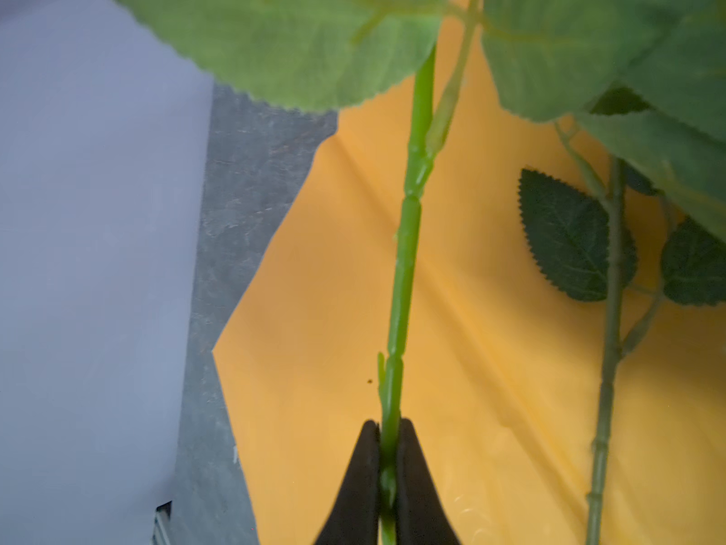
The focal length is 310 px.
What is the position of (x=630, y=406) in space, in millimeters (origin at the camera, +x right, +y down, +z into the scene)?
(96, 45, 104)

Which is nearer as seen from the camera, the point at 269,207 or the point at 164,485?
the point at 269,207

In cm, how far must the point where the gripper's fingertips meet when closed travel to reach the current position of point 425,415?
7.9

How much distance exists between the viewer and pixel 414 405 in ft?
0.560

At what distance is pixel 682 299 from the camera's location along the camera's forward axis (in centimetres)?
9.3

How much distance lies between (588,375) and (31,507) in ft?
2.044

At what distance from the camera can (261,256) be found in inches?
11.65

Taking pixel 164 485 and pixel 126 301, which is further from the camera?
pixel 164 485

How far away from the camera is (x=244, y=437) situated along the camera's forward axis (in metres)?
0.316

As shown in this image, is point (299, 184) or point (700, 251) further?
point (299, 184)

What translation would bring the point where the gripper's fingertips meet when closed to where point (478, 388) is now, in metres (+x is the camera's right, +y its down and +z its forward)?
(0.050, 0.004, 0.049)

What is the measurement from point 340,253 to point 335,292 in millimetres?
26

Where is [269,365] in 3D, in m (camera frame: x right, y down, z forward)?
(-0.082, 0.077, 0.283)

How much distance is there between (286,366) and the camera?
26.2 cm

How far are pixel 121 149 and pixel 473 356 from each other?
0.428 meters

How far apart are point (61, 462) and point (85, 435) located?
3.6 centimetres

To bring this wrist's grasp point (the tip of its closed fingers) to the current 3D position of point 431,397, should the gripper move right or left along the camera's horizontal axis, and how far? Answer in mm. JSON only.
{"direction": "right", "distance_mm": 32}

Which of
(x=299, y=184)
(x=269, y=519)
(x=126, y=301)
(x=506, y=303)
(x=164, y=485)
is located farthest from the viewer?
(x=164, y=485)

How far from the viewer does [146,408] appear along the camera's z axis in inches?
17.97

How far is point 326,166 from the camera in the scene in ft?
0.740

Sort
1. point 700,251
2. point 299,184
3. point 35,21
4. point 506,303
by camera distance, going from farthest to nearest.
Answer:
1. point 35,21
2. point 299,184
3. point 506,303
4. point 700,251

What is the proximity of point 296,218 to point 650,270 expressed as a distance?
22.1cm

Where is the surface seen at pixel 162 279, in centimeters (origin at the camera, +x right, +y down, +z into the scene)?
(-25.8, 0.8, 41.8)

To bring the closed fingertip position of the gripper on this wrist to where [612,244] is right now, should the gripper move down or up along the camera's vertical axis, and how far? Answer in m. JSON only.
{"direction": "up", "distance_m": 0.057}

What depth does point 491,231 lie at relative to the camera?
140mm

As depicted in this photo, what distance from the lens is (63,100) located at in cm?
33.1

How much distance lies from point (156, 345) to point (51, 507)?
222 millimetres
